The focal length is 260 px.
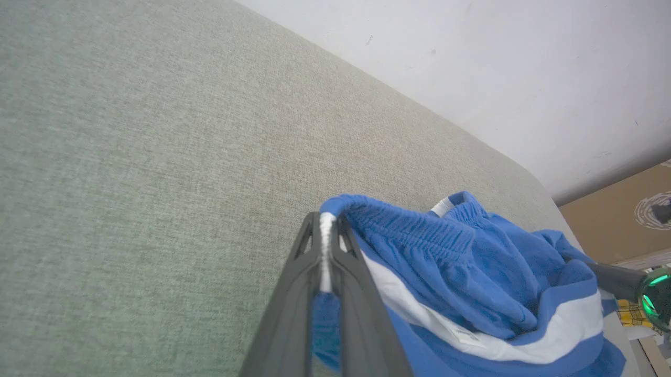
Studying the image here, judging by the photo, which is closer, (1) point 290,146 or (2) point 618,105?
(1) point 290,146

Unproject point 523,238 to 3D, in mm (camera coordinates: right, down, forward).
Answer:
(169, 36, 227)

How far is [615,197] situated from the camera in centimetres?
85.8

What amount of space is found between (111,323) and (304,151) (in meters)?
0.149

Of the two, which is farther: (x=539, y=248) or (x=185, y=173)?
(x=539, y=248)

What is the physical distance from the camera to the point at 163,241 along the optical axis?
0.409 ft

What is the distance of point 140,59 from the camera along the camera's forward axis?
0.551 ft

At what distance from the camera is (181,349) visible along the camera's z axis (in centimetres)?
11.2

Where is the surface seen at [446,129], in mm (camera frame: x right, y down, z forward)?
(181, -112, 416)

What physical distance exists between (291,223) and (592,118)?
2.985 ft

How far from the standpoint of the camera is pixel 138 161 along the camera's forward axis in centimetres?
13.5

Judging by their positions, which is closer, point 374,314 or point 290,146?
point 374,314

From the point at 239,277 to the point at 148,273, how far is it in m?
0.041

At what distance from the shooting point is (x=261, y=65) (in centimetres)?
23.2

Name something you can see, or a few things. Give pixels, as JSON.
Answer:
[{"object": "gathered waistband", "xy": [403, 230]}]

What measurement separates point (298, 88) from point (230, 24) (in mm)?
98

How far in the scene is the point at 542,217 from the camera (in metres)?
0.440

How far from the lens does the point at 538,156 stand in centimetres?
78.7
